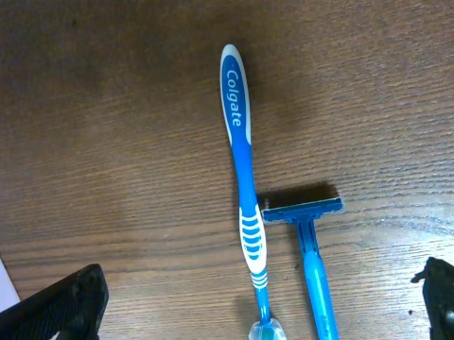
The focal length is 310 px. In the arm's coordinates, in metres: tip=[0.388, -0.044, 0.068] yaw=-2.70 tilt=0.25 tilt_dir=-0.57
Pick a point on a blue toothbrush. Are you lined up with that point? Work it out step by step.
Blue toothbrush: pixel (233, 117)
Going straight down, the gripper lands at: (270, 209)
Gap right in the image ~ -0.018 m
Gap up in the image ~ 0.046 m
Image right, in the arm's axes = (cos(yaw), sin(yaw)) = (cos(-2.70), sin(-2.70)) = (-0.904, -0.427)
Image up, in the arm's axes = (-sin(yaw), cos(yaw)) = (0.427, -0.904)
Move = gap right * image right + gap up * image up = -0.018 * (-0.904, -0.427) + 0.046 * (0.427, -0.904) = (0.036, -0.034) m
New position = tip + move = (0.388, -0.044) + (0.036, -0.034) = (0.424, -0.078) m
Length of the move = sqrt(0.036**2 + (-0.034)**2) = 0.050 m
Lined up (within 0.02 m)? 0.050 >= 0.02, so no
